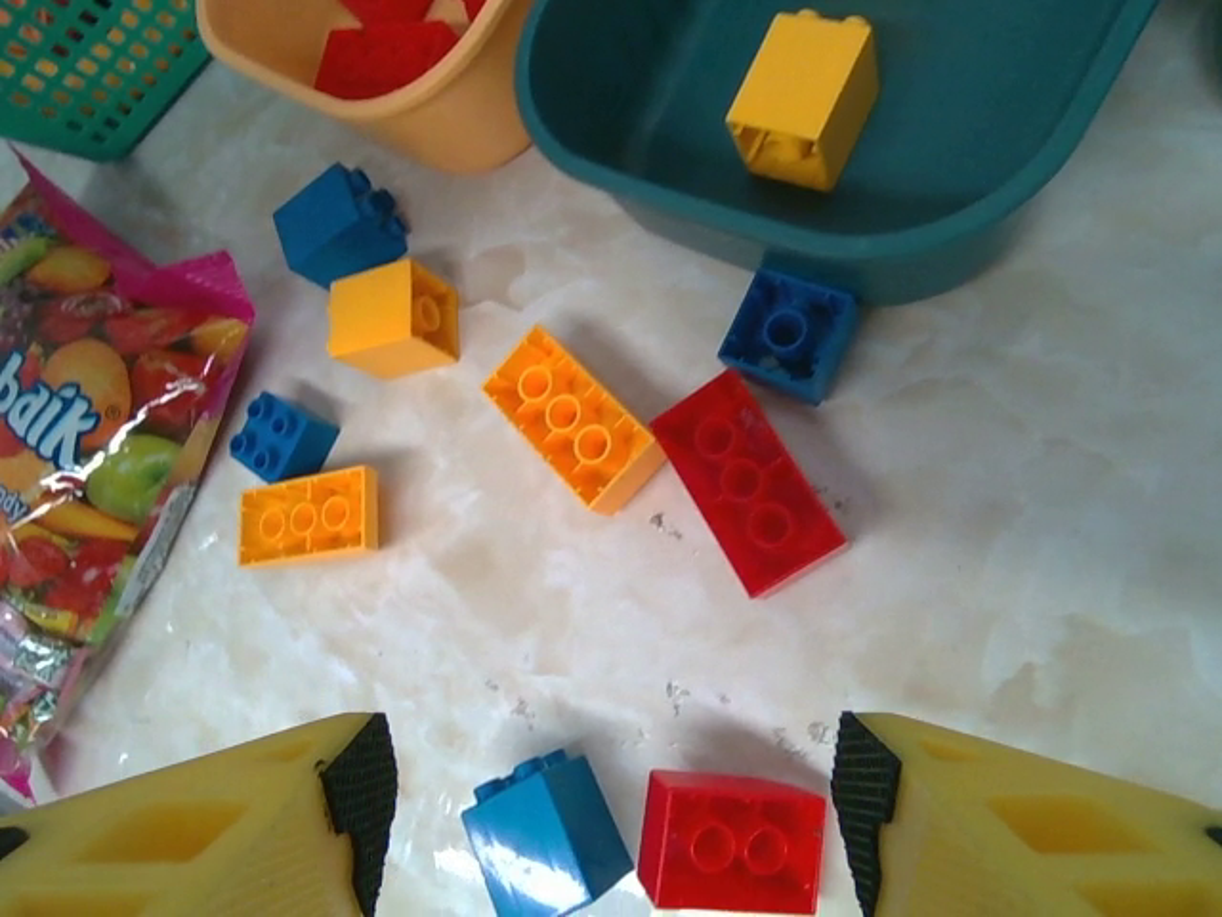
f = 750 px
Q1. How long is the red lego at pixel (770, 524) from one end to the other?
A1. 63 millimetres.

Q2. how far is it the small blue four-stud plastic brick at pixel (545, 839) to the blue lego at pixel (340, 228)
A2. 235 millimetres.

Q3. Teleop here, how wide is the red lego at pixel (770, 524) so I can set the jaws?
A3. 31 millimetres.

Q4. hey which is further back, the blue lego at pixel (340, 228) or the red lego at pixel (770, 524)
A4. The blue lego.

